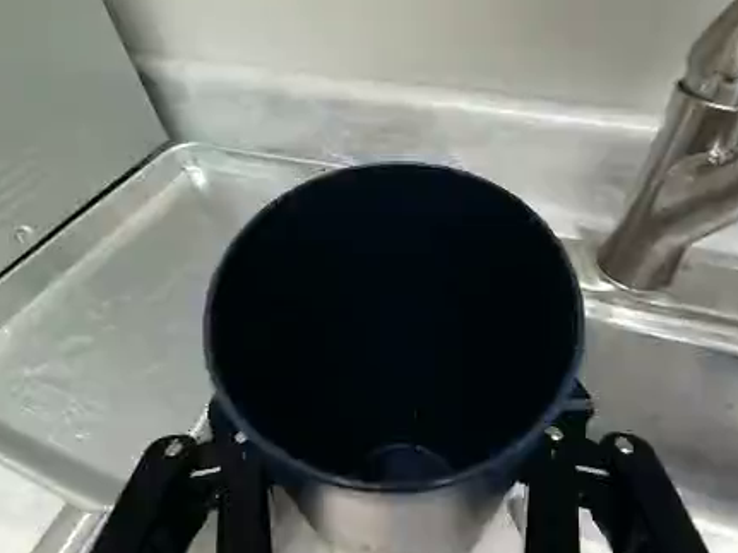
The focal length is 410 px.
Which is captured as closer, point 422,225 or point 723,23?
point 422,225

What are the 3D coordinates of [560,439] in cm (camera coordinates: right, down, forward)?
(5.8, 4.9, 12.2)

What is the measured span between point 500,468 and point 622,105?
36.2cm

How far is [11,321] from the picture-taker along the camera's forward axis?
348 mm

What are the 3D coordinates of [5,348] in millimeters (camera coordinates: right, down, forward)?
(-279, 55, 333)

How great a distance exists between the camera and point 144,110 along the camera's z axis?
1.412 ft

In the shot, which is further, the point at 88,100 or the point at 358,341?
the point at 88,100

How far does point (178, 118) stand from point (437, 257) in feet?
1.500

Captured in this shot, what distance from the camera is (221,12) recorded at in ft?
1.309

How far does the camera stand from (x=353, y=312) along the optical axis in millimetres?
155

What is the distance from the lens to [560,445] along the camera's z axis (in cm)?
11.9

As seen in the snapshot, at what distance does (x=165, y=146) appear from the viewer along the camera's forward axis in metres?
0.465

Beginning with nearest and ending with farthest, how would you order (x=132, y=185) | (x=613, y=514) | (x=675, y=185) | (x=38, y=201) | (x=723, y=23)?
(x=613, y=514), (x=723, y=23), (x=675, y=185), (x=38, y=201), (x=132, y=185)

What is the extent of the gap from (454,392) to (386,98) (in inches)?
11.86

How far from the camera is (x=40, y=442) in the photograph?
0.278m

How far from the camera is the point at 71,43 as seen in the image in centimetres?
34.7

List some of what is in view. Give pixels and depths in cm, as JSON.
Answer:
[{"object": "cup", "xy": [392, 291], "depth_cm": 15.1}, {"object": "tray", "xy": [89, 327], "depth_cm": 33.9}]

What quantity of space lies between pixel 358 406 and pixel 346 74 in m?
0.332
